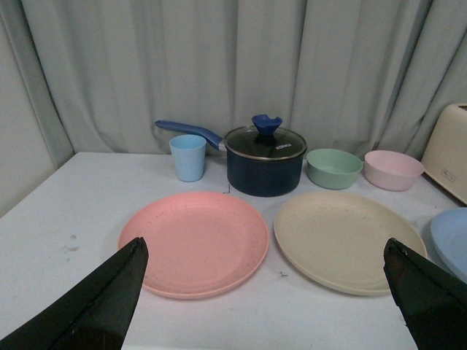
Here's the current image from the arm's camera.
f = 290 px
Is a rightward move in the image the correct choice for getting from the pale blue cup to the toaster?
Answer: Yes
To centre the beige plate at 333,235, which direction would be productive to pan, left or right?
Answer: Right
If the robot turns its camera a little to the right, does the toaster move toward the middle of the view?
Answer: Yes
